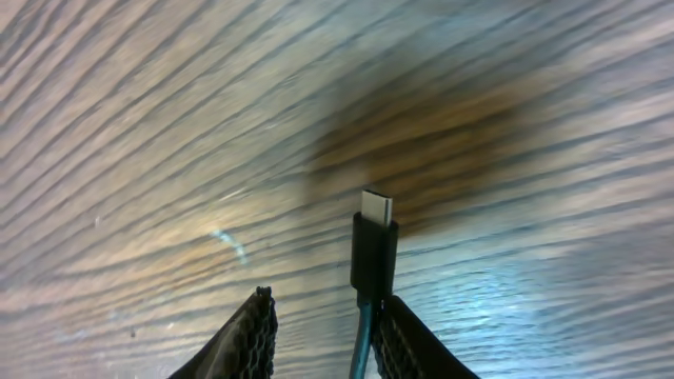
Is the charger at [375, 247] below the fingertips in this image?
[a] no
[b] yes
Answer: [a]
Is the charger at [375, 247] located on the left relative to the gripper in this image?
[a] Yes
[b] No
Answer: [b]
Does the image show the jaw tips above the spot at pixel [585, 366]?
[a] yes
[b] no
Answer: [a]
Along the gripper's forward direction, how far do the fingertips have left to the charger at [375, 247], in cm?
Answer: 1.2 cm
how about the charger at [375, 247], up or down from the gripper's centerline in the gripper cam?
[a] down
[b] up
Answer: [b]
